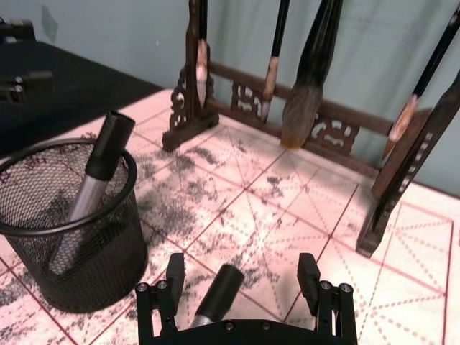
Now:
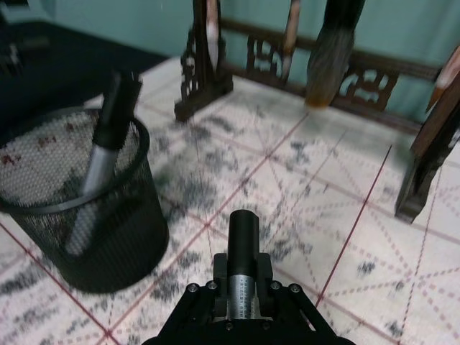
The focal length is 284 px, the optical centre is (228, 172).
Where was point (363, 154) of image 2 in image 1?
[332, 191]
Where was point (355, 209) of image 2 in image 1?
[321, 242]
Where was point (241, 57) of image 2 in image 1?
[226, 96]
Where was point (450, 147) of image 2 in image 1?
[400, 192]
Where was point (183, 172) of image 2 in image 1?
[166, 199]
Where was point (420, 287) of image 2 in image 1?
[372, 317]
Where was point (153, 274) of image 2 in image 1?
[130, 295]
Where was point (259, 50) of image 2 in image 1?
[242, 93]
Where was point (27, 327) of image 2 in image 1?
[4, 343]
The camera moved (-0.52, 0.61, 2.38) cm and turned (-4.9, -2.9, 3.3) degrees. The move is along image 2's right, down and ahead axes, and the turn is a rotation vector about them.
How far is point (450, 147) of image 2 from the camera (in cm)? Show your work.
In image 1: (400, 192)
Lens distortion: small
Without the rotation = (400, 192) rotated by (4.9, 2.9, -3.3) degrees = (420, 157)
Parallax in x = 420 - 450 = -30 px
Pixels from centre = 420 - 228 = 192 px
Depth = (focal length × move right - pixels from centre × move ahead) / parallax = (284 × (-0.52) - 192 × 2.38) / (-30) = (-147.68 - 456.96) / (-30) = -604.64 / (-30) = 20.2 cm
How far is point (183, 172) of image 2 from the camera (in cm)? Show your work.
In image 1: (166, 199)
Lens distortion: small
Without the rotation = (166, 199) rotated by (4.9, 2.9, -3.3) degrees = (182, 178)
Parallax in y = 178 - 172 = 6 px, too small to triangulate
Depth ≈ 27.5 cm
